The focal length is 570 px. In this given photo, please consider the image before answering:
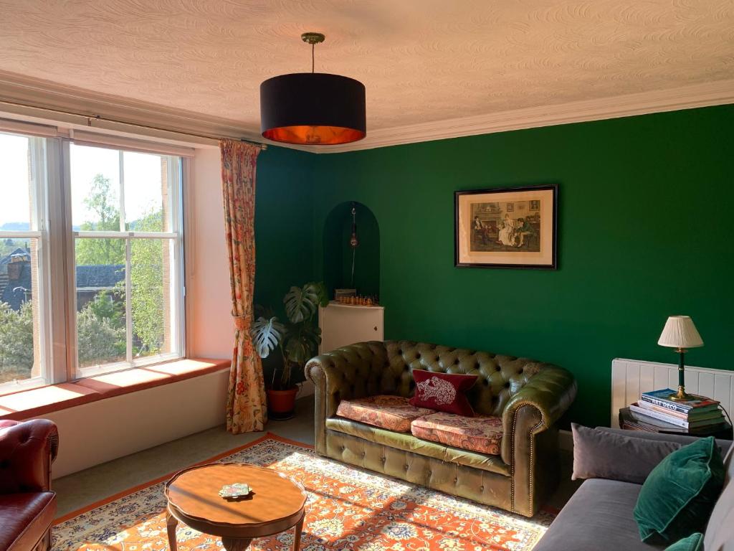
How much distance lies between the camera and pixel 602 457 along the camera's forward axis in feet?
9.45

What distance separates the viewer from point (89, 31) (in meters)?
2.69

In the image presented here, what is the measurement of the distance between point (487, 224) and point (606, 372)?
1.48 m

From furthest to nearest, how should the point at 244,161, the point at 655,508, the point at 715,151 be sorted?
1. the point at 244,161
2. the point at 715,151
3. the point at 655,508

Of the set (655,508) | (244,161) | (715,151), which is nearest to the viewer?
(655,508)

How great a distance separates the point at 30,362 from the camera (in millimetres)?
4152

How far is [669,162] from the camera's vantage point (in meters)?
3.97

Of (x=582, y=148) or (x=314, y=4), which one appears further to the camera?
(x=582, y=148)

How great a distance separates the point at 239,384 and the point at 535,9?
12.2 feet

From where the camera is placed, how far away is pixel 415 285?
5.28 meters

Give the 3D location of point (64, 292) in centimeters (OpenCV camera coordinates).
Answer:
(-226, 13, 427)

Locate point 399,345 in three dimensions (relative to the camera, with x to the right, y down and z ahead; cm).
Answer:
(27, 59, 480)

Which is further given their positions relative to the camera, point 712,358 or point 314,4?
point 712,358

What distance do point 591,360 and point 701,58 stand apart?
2.20 meters

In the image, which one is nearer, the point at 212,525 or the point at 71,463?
the point at 212,525

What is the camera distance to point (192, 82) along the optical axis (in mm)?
3596

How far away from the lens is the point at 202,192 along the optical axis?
514 cm

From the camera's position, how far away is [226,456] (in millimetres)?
4367

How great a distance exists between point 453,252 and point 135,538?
3.21 meters

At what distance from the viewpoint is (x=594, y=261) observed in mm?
4297

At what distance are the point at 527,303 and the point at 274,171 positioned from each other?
266 centimetres

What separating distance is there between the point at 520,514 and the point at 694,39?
2774mm

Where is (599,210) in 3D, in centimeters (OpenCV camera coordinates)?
(173, -48, 426)
